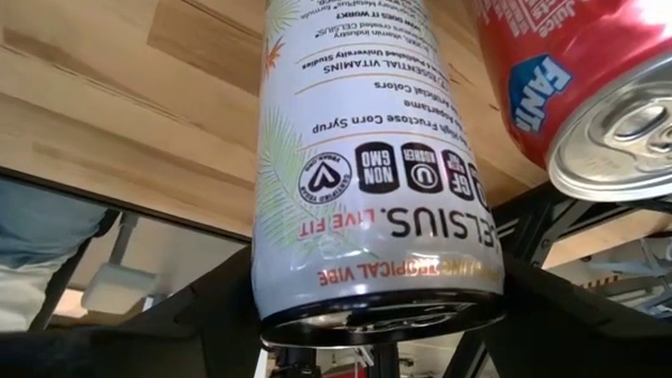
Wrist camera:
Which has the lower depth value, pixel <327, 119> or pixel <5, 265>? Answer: pixel <327, 119>
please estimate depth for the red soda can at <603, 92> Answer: 2.9 in
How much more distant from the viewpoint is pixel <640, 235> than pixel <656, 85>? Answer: 11.8 in
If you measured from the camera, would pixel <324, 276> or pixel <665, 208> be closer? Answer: pixel <324, 276>
